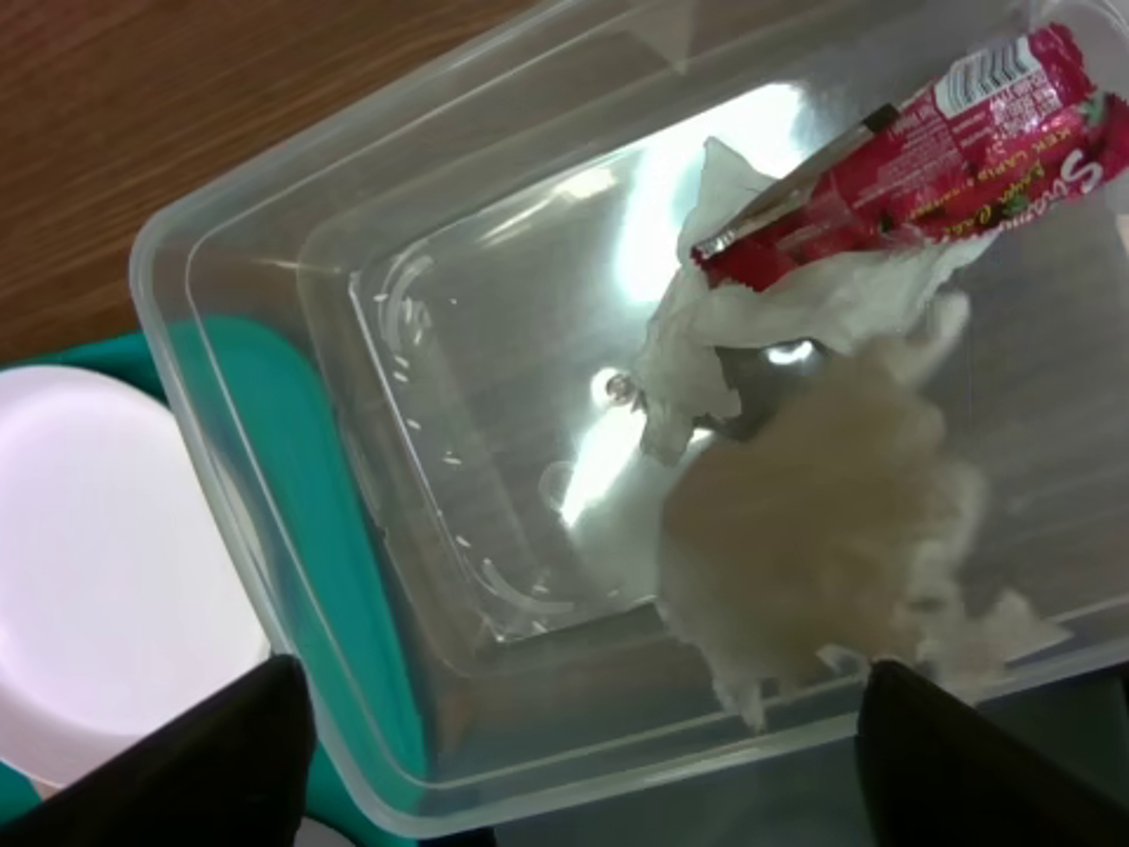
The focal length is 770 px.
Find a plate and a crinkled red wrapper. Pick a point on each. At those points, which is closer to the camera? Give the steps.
Plate: pixel (78, 624), depth ≈ 34.0 cm
Crinkled red wrapper: pixel (1007, 139), depth ≈ 22.6 cm
Compare the depths: 22.6 < 34.0
Closer: crinkled red wrapper
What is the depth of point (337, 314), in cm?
29.4
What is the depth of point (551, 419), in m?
0.29
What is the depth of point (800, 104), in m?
0.26
